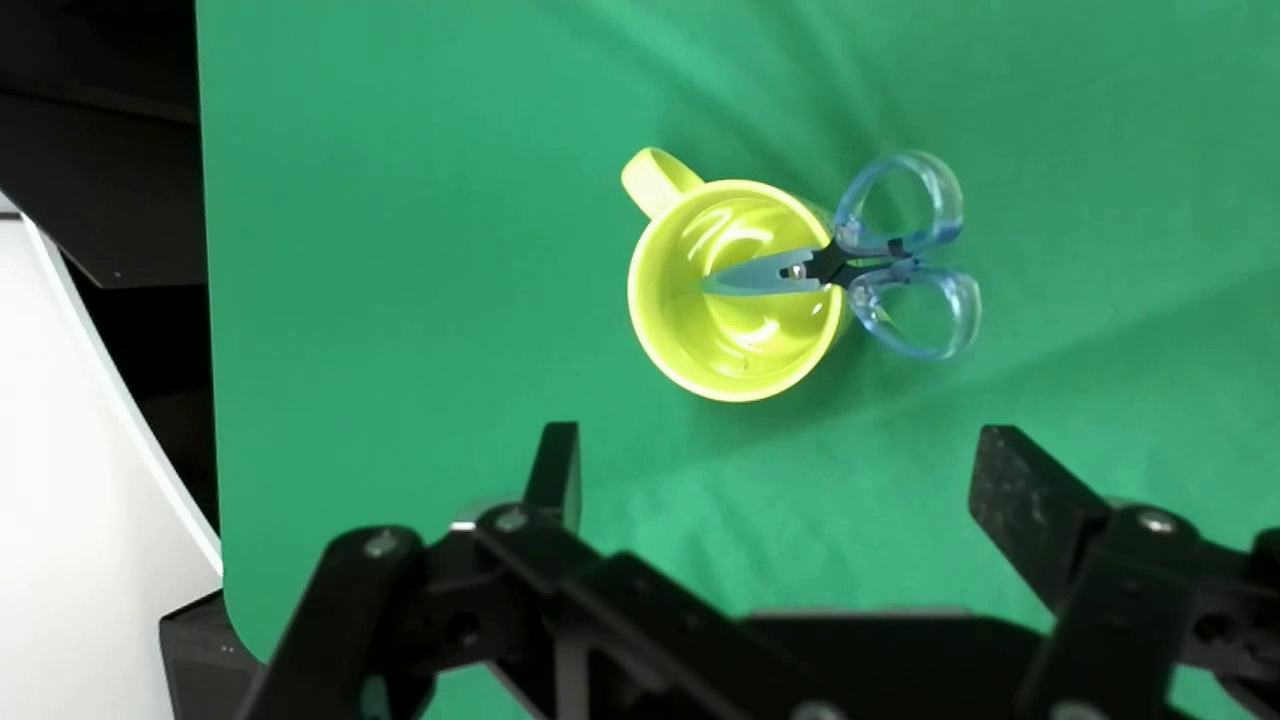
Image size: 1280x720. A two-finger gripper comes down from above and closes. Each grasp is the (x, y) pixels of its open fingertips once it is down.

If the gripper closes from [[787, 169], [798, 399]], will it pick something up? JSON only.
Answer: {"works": true}

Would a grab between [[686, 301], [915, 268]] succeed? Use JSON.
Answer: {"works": false, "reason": "too_narrow"}

